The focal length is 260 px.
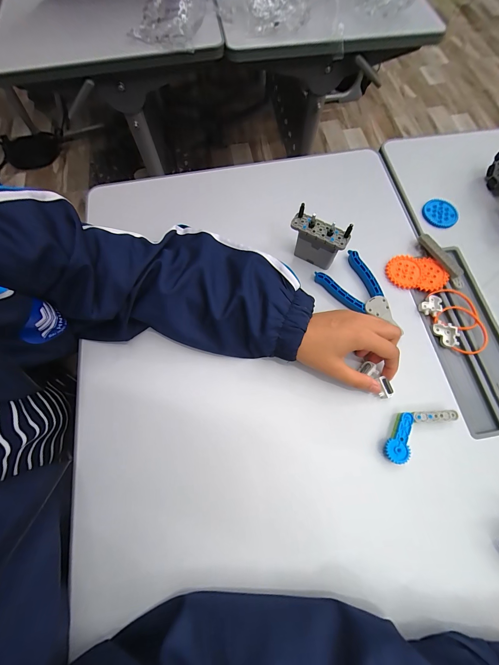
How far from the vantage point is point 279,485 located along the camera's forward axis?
0.289m

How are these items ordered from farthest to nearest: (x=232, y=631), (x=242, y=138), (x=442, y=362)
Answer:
1. (x=242, y=138)
2. (x=442, y=362)
3. (x=232, y=631)

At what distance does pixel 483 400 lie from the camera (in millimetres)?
315

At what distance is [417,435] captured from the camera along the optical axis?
29.7 centimetres

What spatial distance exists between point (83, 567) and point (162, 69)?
850 mm

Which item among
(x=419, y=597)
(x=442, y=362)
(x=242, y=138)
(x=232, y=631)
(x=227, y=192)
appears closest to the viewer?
(x=232, y=631)

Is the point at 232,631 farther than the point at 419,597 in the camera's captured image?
No

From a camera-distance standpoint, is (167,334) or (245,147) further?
(245,147)

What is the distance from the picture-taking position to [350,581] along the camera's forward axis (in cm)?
25.6

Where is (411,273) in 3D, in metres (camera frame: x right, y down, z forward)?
(0.223, -0.081, 0.360)

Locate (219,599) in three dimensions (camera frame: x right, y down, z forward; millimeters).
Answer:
(-28, 246, 241)

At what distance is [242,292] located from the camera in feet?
0.956

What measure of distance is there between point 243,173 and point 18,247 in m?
0.352

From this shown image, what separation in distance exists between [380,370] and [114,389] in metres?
0.320

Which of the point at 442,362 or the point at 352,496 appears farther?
the point at 442,362

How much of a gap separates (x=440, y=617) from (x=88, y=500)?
0.363 meters

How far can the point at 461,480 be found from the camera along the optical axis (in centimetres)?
28.4

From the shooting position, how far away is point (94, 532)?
0.877ft

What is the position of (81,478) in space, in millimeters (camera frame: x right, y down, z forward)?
(-180, 158, 281)

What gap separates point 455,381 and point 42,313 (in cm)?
47.7

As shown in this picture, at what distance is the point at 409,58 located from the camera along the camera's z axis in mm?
1405

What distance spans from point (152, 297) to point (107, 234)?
0.096 m

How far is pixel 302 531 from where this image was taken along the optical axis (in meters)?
0.273
